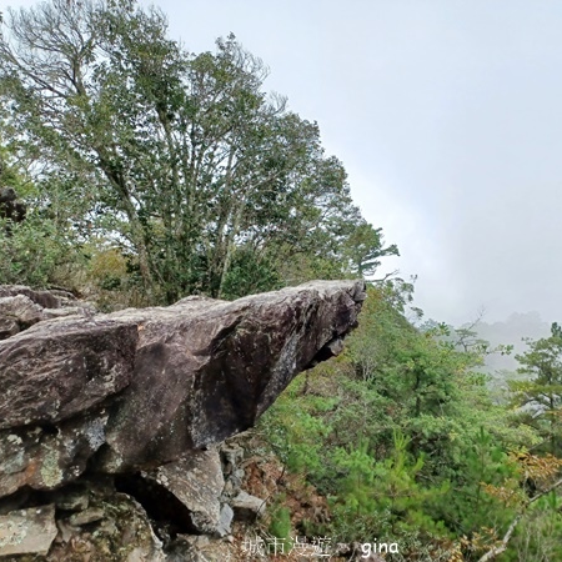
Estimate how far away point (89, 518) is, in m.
3.760
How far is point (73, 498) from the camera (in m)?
3.780
